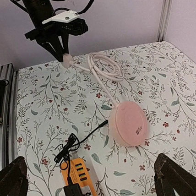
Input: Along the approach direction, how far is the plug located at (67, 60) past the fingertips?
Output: approximately 29.3 cm
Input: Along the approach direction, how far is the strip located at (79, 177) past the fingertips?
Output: approximately 10.1 cm
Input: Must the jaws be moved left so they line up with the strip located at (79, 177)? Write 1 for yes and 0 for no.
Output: 1
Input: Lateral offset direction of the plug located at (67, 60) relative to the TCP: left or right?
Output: left
